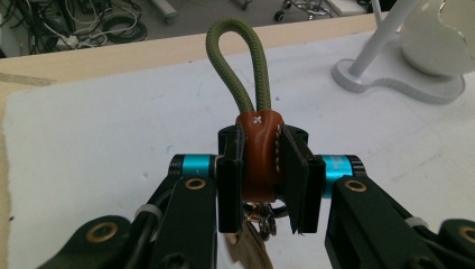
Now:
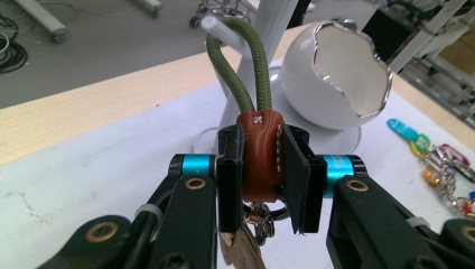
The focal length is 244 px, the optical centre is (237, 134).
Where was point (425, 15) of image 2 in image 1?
out of view
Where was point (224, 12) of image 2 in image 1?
[308, 8]
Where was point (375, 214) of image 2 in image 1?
on the gripper
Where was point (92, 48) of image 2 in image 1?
[193, 31]
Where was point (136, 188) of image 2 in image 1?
[300, 85]
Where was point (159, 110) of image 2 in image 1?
[307, 46]
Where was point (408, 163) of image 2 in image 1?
out of view
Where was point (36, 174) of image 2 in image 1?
[245, 65]
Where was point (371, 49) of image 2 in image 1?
out of view
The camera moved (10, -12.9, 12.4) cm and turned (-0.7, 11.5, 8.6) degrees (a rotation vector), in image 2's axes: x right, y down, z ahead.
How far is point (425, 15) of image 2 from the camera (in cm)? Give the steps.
Same point in image 1: out of view, so can't triangulate
Depth by eye ≈ 282.7 cm
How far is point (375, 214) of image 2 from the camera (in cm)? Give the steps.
Same point in image 1: it moves with the camera, so can't triangulate
Depth by eye ≈ 5.8 cm
